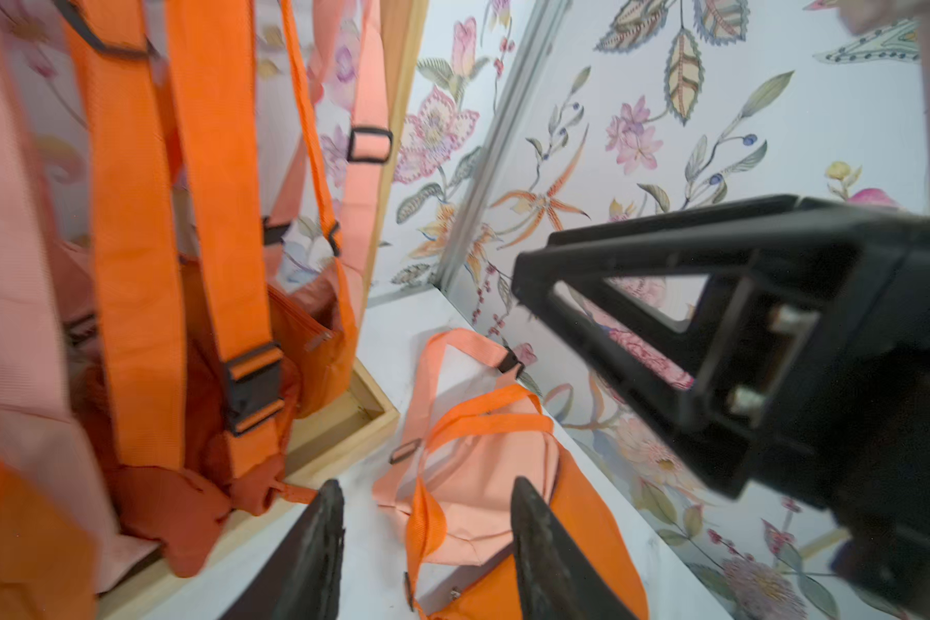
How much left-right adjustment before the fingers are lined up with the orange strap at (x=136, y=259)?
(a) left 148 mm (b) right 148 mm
a
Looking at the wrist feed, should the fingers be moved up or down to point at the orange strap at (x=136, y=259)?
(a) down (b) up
b
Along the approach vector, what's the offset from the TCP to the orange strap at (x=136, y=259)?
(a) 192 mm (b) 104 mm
b
